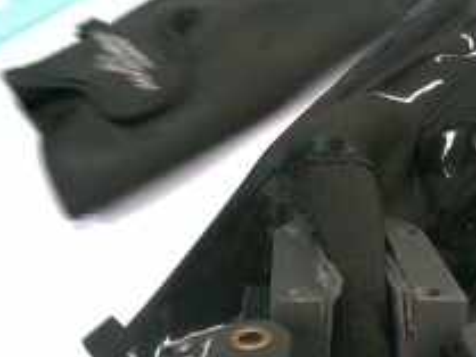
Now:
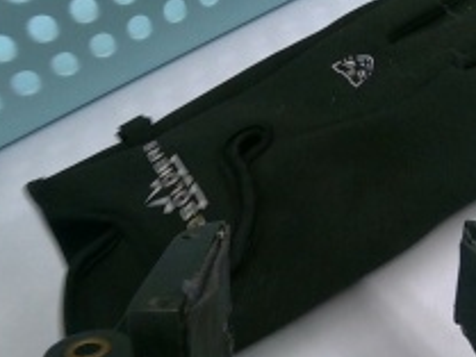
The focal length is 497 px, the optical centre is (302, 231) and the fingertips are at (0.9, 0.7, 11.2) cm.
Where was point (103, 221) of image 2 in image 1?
[66, 88]
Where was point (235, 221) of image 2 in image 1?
[174, 72]
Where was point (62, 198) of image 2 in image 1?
[32, 77]
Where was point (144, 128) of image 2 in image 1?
[96, 27]
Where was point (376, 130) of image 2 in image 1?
[286, 3]
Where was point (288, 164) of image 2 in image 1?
[215, 31]
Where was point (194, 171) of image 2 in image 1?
[141, 47]
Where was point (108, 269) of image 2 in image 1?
[74, 119]
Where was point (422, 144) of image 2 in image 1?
[323, 10]
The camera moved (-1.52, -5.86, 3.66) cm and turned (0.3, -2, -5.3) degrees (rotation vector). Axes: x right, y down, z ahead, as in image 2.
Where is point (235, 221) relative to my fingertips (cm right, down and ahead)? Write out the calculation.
Same point in image 1: (174, 72)
Lens distortion: small
Corrected for the turn = (174, 72) rotated by (-0.3, 2, 5.3) degrees = (207, 66)
Shift in y = 66 - 221 = -155 px
Pixels from centre = 66 - 231 = -165 px
Depth = (focal length * move down - pixels from centre * move ahead) / shift = (497 * (-5.86) - (-165) * 3.66) / (-155) = (-2912.42 - (-603.9)) / (-155) = -2308.52 / (-155) = 14.9 cm
Right of the camera = (x - centre x) * depth / focal length = (235 - 302) * 14.9 / 497 = -2.0 cm
Down from the camera = (y - centre y) * depth / focal length = (221 - 231) * 14.9 / 497 = -0.3 cm
Offset = (right, down, depth) - fingertips = (-2.0, -0.3, 14.9) - (0.9, 0.7, 11.2) = (-2.9, -1.0, 3.7) cm
Is that point where the fingertips would close? no
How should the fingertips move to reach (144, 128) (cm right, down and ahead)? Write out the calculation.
Same point in image 1: (96, 27)
Lens distortion: small
Corrected for the turn = (96, 27) rotated by (-0.3, 2, 5.3) degrees = (136, 16)
Shift in y = 16 - 128 = -112 px
Pixels from centre = 16 - 231 = -215 px
Depth = (focal length * move down - pixels from centre * move ahead) / shift = (497 * (-5.86) - (-215) * 3.66) / (-112) = (-2912.42 - (-786.9)) / (-112) = -2125.52 / (-112) = 19.0 cm
Right of the camera = (x - centre x) * depth / focal length = (144 - 302) * 19.0 / 497 = -6.0 cm
Down from the camera = (y - centre y) * depth / focal length = (128 - 231) * 19.0 / 497 = -3.9 cm
Offset = (right, down, depth) - fingertips = (-6.0, -3.9, 19.0) - (0.9, 0.7, 11.2) = (-6.9, -4.6, 7.8) cm
Is that point where the fingertips would close? no
